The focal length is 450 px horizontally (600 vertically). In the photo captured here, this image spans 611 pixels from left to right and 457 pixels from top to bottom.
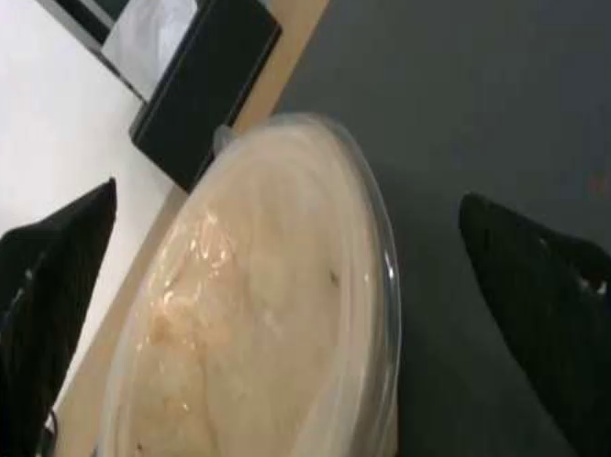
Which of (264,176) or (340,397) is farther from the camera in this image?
(264,176)

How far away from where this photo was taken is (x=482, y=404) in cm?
16.2

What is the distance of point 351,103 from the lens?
0.32m

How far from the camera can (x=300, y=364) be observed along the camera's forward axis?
19.4cm

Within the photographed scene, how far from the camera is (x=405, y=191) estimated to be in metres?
0.24

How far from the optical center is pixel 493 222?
11.4 centimetres

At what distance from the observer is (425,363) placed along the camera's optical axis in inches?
7.31

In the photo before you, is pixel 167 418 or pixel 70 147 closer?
pixel 167 418

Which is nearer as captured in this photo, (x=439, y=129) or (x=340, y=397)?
(x=340, y=397)

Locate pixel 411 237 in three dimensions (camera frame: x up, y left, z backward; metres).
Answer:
(-0.003, -0.050, -0.221)

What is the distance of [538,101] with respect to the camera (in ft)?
0.65

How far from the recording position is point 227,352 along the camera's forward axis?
0.24 metres

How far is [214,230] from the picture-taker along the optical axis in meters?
0.26

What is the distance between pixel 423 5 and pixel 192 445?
249 mm

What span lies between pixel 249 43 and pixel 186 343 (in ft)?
1.15

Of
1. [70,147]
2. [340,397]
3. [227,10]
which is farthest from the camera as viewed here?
[70,147]

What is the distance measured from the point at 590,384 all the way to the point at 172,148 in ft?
1.56

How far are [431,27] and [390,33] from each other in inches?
1.68

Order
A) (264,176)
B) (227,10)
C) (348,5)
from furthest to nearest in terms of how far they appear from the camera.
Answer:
(227,10) → (348,5) → (264,176)

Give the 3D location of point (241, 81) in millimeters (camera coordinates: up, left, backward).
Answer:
(132, 77, -527)

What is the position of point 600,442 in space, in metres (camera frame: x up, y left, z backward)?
(-0.028, -0.051, -0.086)

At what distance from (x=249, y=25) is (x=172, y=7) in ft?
0.33

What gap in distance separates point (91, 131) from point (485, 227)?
0.61 metres
